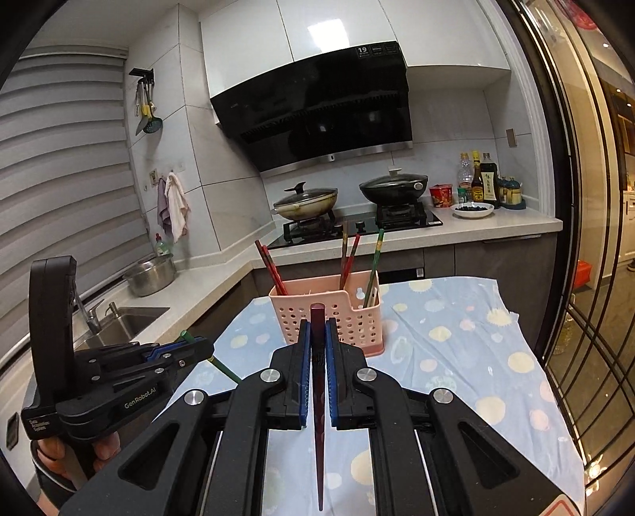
- Could you estimate how far the dotted blue cloth seen at 457,341 is from the camera? [centimeters] Answer in a sentence.
- In this image, the depth of the dotted blue cloth seen at 457,341 is roughly 39.4 cm.
- Report the depth value at the black gas hob seen at 359,227. [centimeters] Answer in a sentence.
- The z-distance from the camera to the black gas hob seen at 359,227 is 99.5 cm.
- What's the depth of the hob stand sauce bottles seen at 478,182 in this frame? [centimeters] Answer in a sentence.
- The scene depth at the hob stand sauce bottles seen at 478,182 is 98.1 cm.
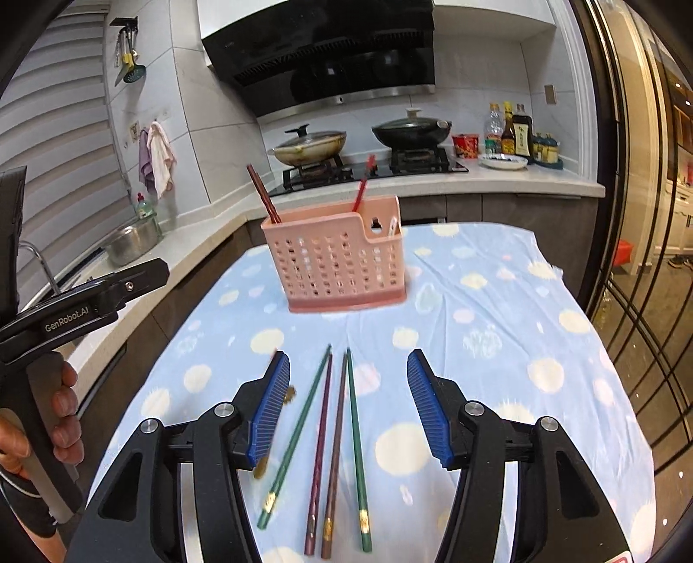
- Could you estimate how far the pink perforated utensil holder seen at 340,266 is from the camera? [centimeters] Answer in a sentence.
- In this image, the depth of the pink perforated utensil holder seen at 340,266 is roughly 36.5 cm.
- Report the depth value at the table seen at 520,312. [centimeters] Answer in a sentence.
- The z-distance from the camera to the table seen at 520,312 is 32.4 cm.
- What's the depth of pixel 338,387 in this frame? [centimeters] Tell me briefly.
- The scene depth at pixel 338,387 is 29.1 cm.
